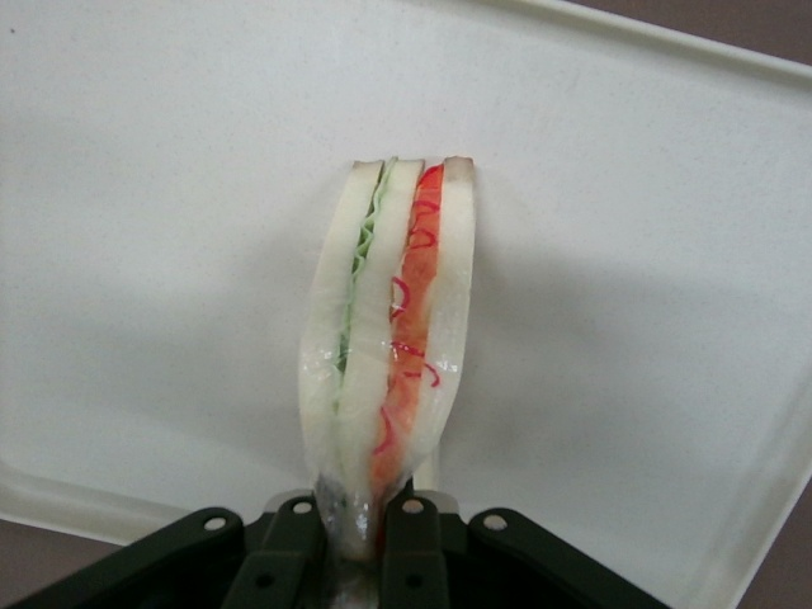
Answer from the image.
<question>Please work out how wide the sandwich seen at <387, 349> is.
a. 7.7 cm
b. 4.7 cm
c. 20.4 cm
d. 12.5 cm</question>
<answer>b. 4.7 cm</answer>
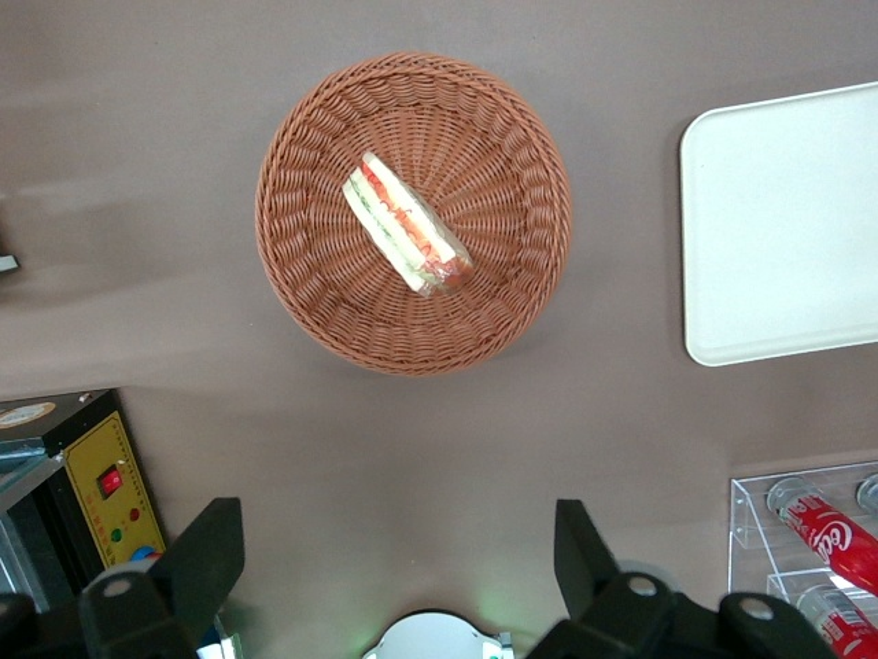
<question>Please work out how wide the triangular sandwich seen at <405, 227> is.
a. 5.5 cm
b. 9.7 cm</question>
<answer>a. 5.5 cm</answer>
